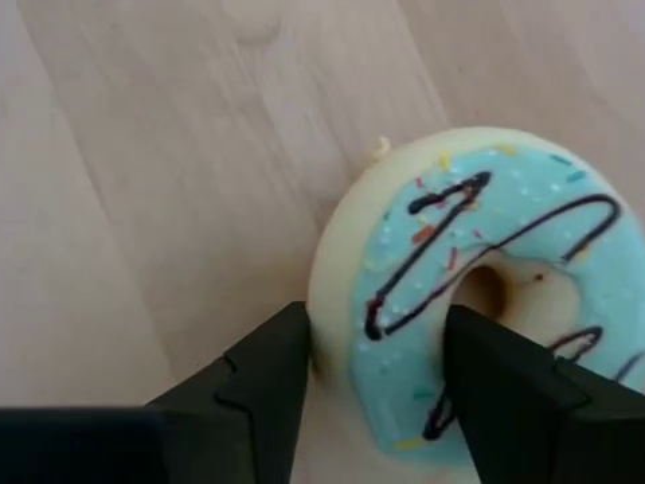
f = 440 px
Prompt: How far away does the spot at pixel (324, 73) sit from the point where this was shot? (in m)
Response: 0.116 m, roughly.

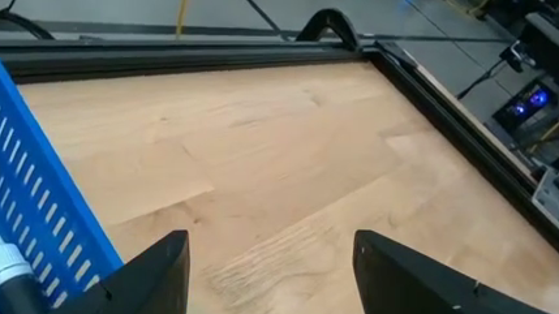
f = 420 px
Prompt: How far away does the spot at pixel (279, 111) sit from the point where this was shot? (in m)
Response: 0.402 m, roughly.

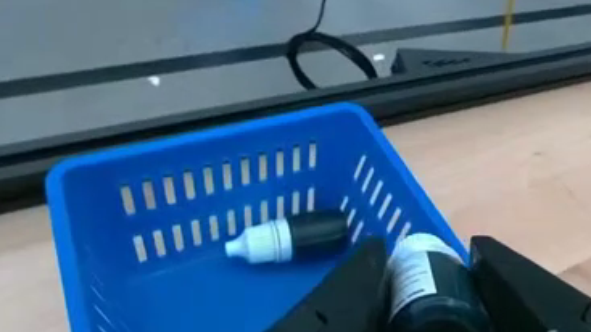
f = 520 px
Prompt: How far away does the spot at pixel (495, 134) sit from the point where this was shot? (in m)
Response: 0.290 m, roughly.

